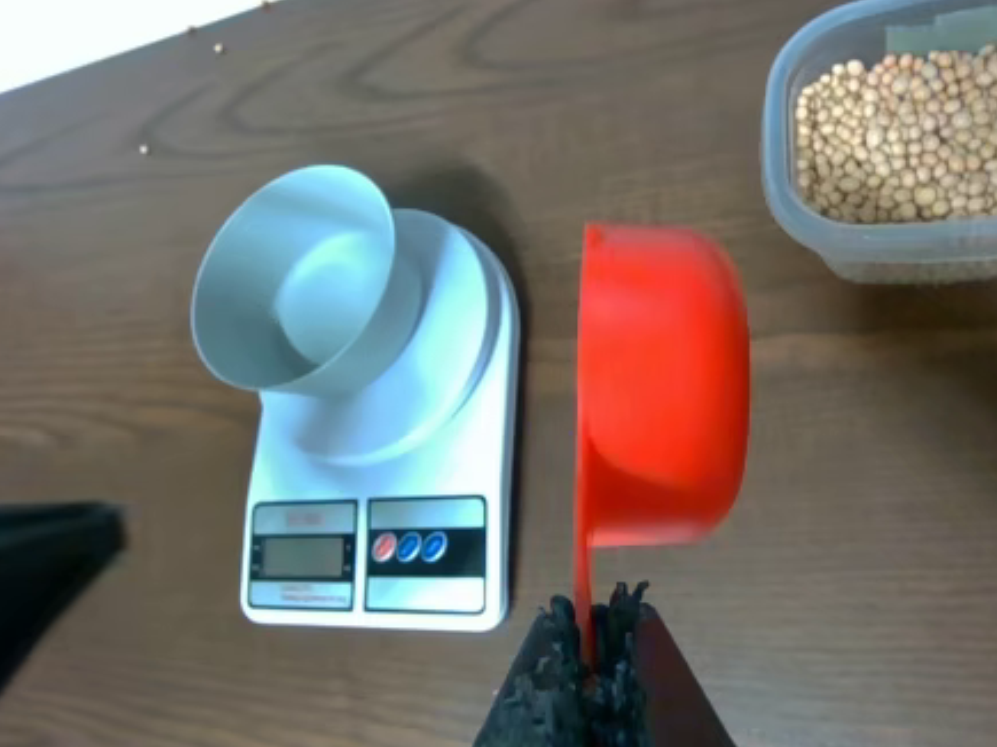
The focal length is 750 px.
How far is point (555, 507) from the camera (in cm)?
36.3
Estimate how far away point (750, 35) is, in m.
0.41
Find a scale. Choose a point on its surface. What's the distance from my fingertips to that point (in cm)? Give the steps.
Where the fingertips would meet: pixel (573, 677), depth ≈ 9.5 cm
Scale: pixel (344, 553), depth ≈ 37.6 cm
Forward = object depth − fingertip depth = 37.6 − 9.5 = 28.1 cm
Right of the fingertips ≈ -11.6 cm
Down from the fingertips ≈ 4.1 cm
Straight-line distance = √(forward² + right² + down²) = √(28.1² + (-11.6)² + 4.1²) = 30.7 cm
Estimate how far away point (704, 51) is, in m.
0.42
